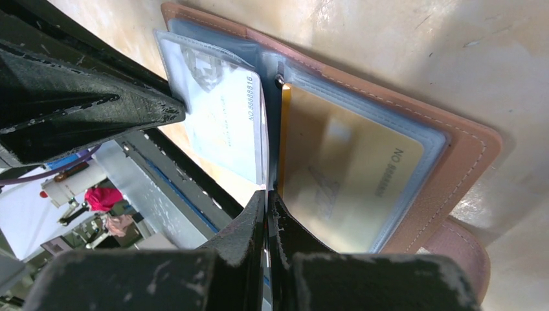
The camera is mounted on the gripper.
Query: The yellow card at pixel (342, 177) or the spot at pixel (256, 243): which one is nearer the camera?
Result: It looks like the spot at pixel (256, 243) is nearer.
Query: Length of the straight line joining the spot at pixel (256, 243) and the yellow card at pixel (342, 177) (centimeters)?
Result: Looks like 4.8 centimeters.
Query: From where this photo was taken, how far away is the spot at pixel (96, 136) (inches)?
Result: Estimated at 5.7 inches.
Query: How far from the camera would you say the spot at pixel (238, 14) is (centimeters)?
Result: 12.0 centimeters or so.
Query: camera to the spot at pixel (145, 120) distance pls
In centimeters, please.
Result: Roughly 15.2 centimeters from the viewpoint.
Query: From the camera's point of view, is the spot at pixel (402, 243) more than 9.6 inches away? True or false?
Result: False.
